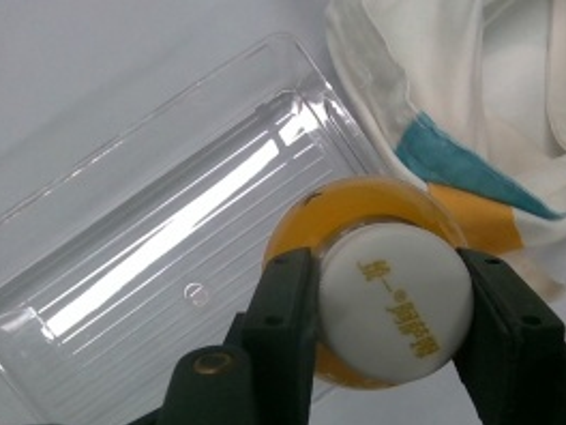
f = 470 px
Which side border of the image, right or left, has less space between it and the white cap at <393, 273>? right
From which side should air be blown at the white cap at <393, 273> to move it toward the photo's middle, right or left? right
